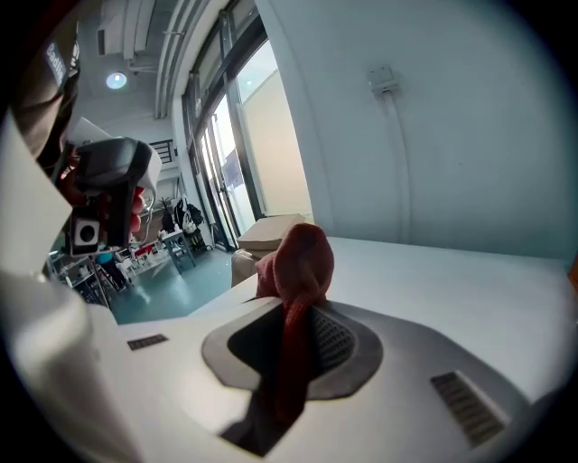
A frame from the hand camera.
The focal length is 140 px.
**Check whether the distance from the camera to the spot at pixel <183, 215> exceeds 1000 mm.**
yes

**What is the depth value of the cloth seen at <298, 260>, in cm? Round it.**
10 cm

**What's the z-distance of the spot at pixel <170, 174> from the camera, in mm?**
3152 mm

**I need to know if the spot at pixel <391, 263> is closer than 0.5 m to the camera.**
yes

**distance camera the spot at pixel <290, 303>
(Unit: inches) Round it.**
4 in

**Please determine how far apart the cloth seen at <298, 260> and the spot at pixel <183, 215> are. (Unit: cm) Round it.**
345 cm

